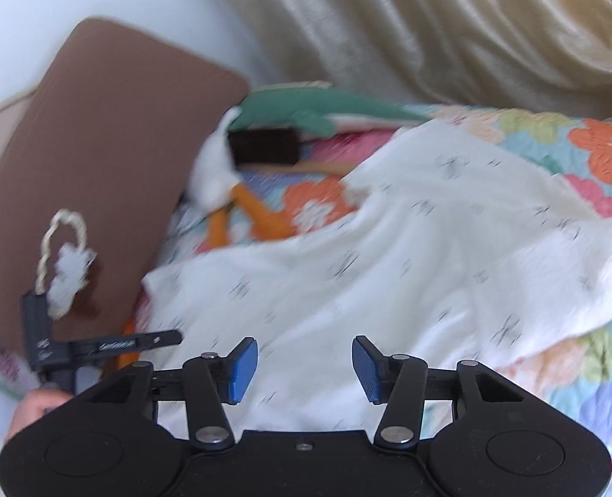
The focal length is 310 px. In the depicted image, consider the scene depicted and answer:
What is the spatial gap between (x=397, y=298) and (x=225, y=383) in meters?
0.210

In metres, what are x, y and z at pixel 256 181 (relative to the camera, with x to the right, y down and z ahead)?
(-0.086, -0.118, 0.538)

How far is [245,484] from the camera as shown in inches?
1.62

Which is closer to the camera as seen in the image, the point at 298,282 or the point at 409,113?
the point at 298,282

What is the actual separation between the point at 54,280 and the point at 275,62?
783mm

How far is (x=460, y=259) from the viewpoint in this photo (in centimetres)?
26.6

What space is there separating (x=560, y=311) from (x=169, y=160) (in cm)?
54.7

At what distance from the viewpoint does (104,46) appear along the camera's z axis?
1.189ft

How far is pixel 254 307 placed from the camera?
36.1 cm

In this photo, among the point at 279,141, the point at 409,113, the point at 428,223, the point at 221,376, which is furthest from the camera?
the point at 279,141

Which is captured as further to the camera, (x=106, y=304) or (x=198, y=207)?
(x=198, y=207)

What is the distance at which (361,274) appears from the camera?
0.994 ft

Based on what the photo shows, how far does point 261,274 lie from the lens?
15.33 inches

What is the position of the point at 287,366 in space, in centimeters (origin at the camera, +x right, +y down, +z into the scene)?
(-1.8, 11.3, 28.7)

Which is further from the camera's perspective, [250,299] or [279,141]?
[279,141]

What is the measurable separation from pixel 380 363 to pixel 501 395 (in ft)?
0.141

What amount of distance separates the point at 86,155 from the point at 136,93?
130 millimetres

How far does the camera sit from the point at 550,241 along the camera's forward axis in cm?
21.3

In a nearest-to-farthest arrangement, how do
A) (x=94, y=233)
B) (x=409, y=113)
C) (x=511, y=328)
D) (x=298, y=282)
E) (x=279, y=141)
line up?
(x=511, y=328), (x=298, y=282), (x=94, y=233), (x=409, y=113), (x=279, y=141)

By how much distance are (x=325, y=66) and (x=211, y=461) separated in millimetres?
873

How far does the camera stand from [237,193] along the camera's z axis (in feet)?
1.604

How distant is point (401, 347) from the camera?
0.243m

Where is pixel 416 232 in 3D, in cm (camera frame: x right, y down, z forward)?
(11.4, -1.8, 30.9)
